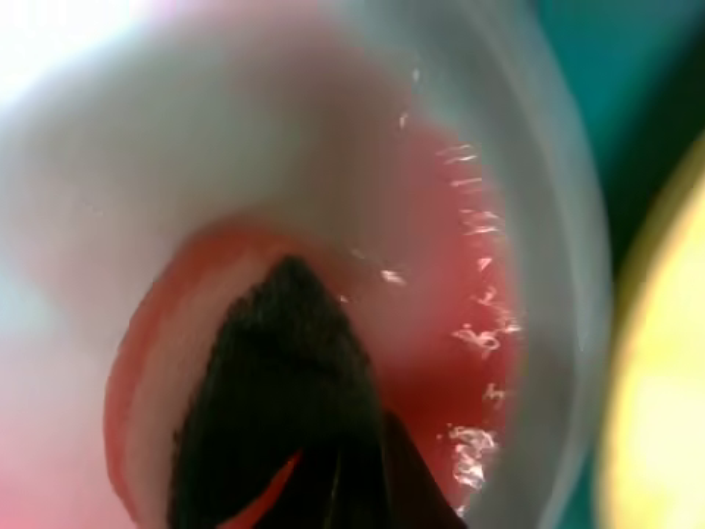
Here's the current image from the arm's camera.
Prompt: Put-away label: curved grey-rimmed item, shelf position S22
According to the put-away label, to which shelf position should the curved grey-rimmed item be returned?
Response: It should be returned to shelf position S22.

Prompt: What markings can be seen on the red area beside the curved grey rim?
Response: Small, irregular bright glints are scattered along the red area.

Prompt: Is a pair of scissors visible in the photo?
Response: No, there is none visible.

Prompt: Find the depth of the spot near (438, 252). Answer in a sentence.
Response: In camera coordinates, the spot near (438, 252) has a depth of 3.8 inches.

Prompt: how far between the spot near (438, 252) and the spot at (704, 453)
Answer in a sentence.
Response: distance from the spot near (438, 252) to the spot at (704, 453) is roughly 3.2 inches

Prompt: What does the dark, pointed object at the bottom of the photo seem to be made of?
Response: It seems to be made of a soft, fabric-like material.

